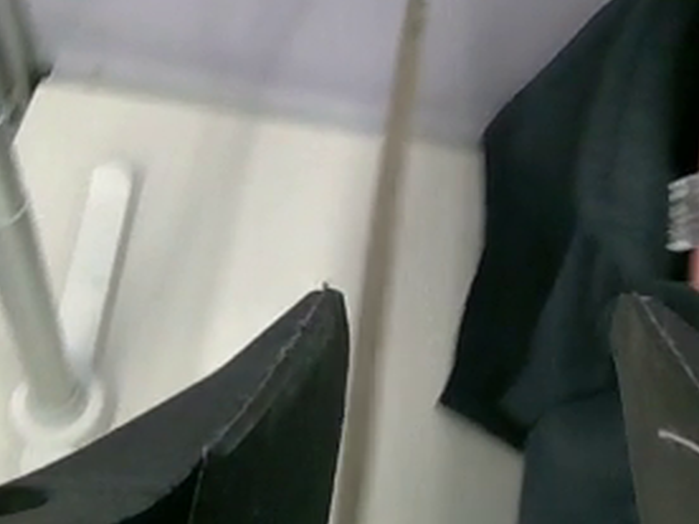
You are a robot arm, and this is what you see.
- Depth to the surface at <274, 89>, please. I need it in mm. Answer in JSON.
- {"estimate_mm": 805}
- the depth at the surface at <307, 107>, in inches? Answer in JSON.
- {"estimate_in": 31.8}
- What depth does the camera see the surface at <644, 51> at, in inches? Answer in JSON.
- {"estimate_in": 15.2}
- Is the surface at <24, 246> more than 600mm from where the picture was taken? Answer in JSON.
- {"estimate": false}
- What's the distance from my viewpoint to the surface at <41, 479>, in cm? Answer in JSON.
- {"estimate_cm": 8.5}
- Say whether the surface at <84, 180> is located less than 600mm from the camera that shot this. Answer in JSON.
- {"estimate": false}
